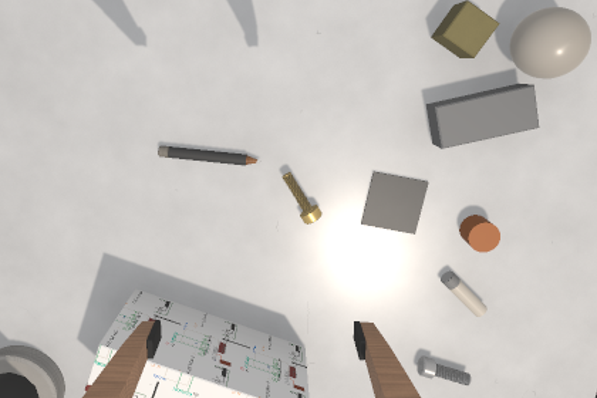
Question: Figure out whether the block at (482,115) lies left or right of the hand.
Answer: right

Question: Figure out whether the cylinder at (479,233) lies left or right of the hand.
Answer: right

Question: Figure out whether the block at (465,30) lies left or right of the hand.
Answer: right

Question: Figure out whether the battery at (464,293) lies left or right of the hand.
Answer: right

